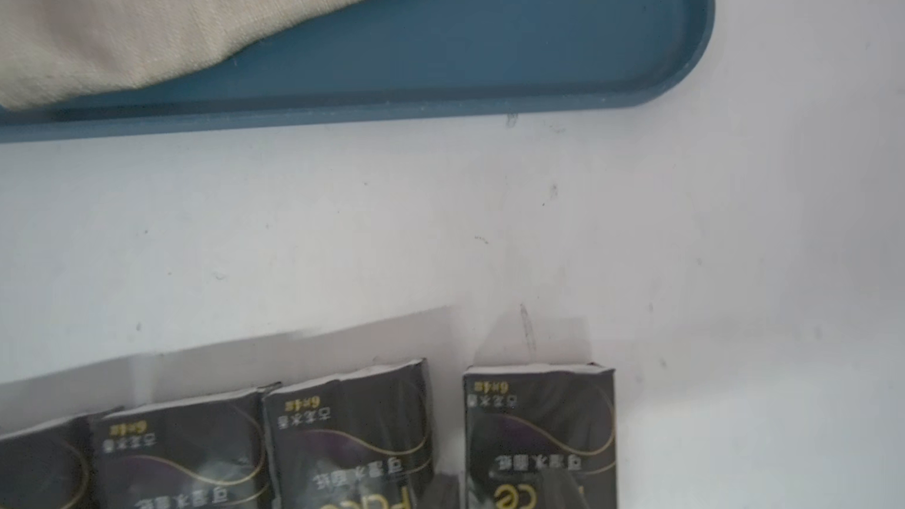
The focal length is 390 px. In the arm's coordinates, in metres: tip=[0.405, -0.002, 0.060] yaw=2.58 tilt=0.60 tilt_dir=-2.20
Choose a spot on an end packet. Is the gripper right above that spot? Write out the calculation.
End packet: pixel (538, 428)
Where the gripper would land: (475, 448)
Gap right in the image ≈ 0.019 m
Gap up in the image ≈ 0.006 m
Image right, in the arm's axes = (cos(yaw), sin(yaw)) = (cos(2.58), sin(2.58)) = (-0.846, 0.533)
Image up, in the arm's axes = (-sin(yaw), cos(yaw)) = (-0.533, -0.846)
Move = gap right × image right + gap up × image up = 0.019 × (-0.846, 0.533) + 0.006 × (-0.533, -0.846) = (-0.019, 0.005) m
New position = tip + move = (0.405, -0.002) + (-0.019, 0.005) = (0.386, 0.003) m
Length of the move = √((-0.019)² + 0.005²) = 0.01965 m
Lined up (within 0.02 m)? 0.01965 < 0.02, so yes
